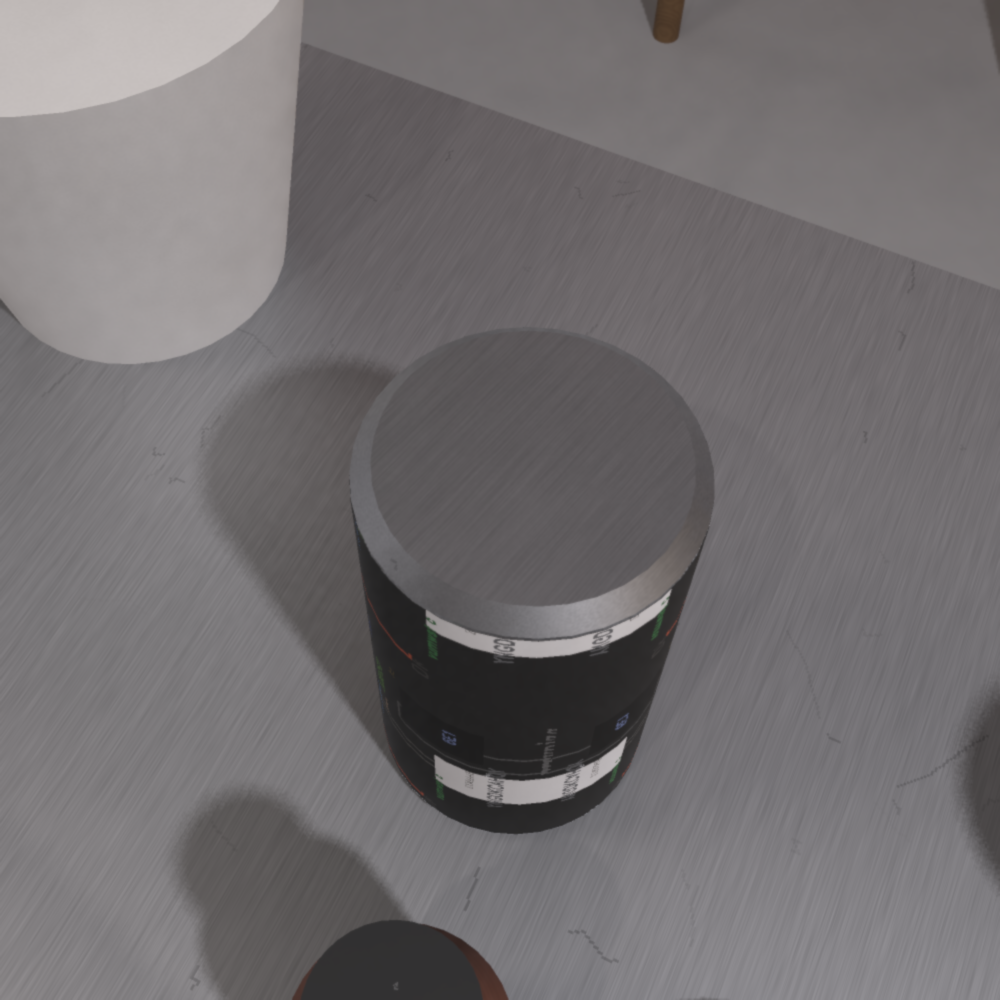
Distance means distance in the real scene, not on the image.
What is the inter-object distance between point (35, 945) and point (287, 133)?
0.216 meters

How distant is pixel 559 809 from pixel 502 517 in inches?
4.16

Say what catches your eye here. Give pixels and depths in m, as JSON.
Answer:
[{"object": "can", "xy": [525, 567], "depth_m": 0.222}]

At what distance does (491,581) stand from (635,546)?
26 millimetres

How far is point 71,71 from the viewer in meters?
0.291

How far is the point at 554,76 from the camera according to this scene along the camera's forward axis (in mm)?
1352

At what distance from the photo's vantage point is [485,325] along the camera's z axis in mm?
402

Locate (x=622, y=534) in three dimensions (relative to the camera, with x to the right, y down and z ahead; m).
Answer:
(0.021, 0.006, 0.226)

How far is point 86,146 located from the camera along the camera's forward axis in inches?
11.68

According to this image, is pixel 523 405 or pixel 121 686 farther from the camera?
pixel 121 686

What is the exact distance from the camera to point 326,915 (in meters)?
0.311

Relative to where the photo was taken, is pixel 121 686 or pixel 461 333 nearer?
pixel 121 686

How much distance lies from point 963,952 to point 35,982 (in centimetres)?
21.7

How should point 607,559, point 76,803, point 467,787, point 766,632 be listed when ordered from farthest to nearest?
point 766,632
point 76,803
point 467,787
point 607,559

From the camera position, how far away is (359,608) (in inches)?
13.88

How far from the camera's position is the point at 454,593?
8.67 inches

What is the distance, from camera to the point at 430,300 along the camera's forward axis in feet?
1.335

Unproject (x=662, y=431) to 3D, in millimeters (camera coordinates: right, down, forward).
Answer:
(29, -12, 237)
